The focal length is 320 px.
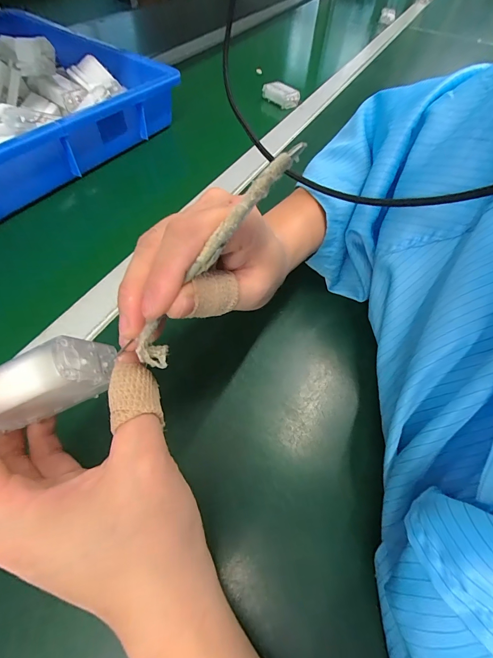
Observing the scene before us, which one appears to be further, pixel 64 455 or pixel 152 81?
pixel 152 81

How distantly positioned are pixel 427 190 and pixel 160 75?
1.352 feet

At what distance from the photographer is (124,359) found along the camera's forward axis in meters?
0.155

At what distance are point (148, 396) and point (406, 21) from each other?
1.258 m

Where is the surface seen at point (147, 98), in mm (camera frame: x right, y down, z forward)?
(-128, -298, 399)

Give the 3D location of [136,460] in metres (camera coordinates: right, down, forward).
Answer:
(-0.045, 0.053, 0.129)

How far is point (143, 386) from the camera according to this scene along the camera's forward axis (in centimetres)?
14.6

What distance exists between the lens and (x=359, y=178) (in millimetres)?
280

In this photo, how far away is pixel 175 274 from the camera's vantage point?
132 mm

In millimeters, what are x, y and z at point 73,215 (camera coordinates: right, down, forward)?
(-224, -147, 400)

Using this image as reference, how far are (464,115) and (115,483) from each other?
0.947 feet

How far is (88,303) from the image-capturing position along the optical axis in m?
0.286

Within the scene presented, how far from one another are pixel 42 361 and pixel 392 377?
8.15 inches

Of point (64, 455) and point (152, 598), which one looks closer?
point (152, 598)

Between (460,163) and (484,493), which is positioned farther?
(460,163)

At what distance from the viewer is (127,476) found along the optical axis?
0.413 feet

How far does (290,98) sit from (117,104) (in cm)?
32.9

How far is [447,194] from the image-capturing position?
0.206 m

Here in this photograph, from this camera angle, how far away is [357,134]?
11.54 inches

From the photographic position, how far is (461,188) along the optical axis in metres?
0.203

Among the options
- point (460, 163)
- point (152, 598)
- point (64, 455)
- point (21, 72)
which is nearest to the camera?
point (152, 598)

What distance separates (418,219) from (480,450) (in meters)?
0.151

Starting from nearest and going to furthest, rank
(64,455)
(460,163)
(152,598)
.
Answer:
(152,598), (64,455), (460,163)
